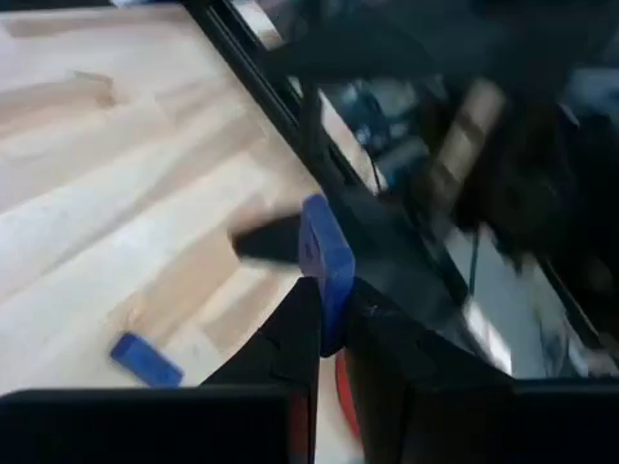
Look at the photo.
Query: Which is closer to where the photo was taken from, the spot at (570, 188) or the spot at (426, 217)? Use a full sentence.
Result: In this photo, of the spot at (570, 188) and the spot at (426, 217), the one closer to the camera is the spot at (570, 188).
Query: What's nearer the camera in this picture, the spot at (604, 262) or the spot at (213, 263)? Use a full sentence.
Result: Out of the spot at (604, 262) and the spot at (213, 263), closest to the camera is the spot at (604, 262).
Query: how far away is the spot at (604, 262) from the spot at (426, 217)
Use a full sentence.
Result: The real-world distance between the spot at (426, 217) and the spot at (604, 262) is approximately 6.4cm.
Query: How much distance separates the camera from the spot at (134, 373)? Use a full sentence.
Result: Relative to the camera, the spot at (134, 373) sits at a depth of 26.9cm.
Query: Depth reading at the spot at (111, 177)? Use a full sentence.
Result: The spot at (111, 177) sits 32.3cm from the camera.
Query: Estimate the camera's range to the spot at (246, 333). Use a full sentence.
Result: The camera sees the spot at (246, 333) at a depth of 35.5cm.
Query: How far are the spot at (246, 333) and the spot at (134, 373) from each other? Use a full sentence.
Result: The 3D distance between the spot at (246, 333) and the spot at (134, 373) comes to 10.5cm.
